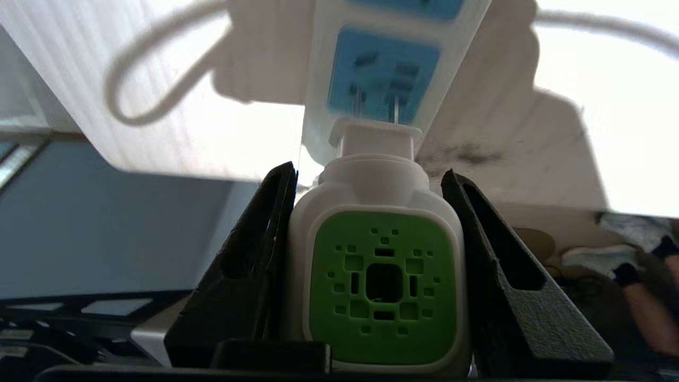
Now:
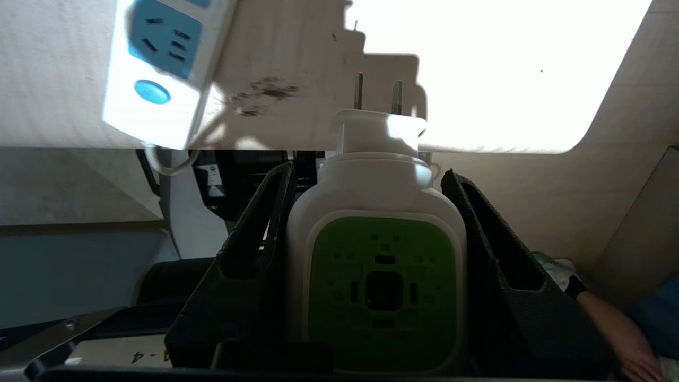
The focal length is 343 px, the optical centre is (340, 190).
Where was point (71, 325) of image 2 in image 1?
hidden
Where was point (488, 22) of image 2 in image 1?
out of view
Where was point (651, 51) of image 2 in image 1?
out of view
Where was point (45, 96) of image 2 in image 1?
[188, 142]
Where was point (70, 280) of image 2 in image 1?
[160, 194]
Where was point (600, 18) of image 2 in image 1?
out of view
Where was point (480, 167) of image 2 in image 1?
hidden
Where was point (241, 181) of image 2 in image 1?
hidden
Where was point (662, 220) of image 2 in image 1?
out of view
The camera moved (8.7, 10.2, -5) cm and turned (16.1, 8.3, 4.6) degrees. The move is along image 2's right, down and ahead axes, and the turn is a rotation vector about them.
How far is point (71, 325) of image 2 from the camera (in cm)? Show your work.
In image 1: hidden, so can't triangulate
Depth by eye ~ 35.7 cm
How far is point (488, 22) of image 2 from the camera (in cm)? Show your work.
In image 1: out of view, so can't triangulate
Depth by eye ~ 22.8 cm
